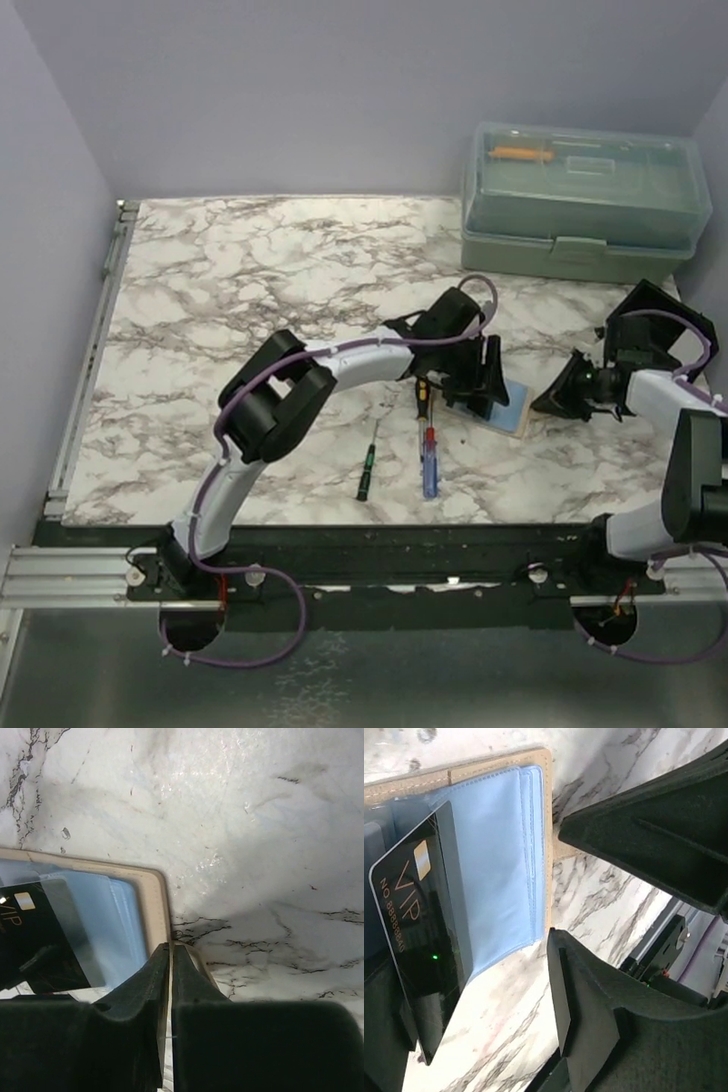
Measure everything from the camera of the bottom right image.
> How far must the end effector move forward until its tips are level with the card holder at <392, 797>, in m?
Around 0.024 m.
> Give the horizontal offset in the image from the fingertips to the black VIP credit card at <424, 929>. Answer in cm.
Left: 2.1 cm.
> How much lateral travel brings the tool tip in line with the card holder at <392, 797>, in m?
Left: 0.032 m.
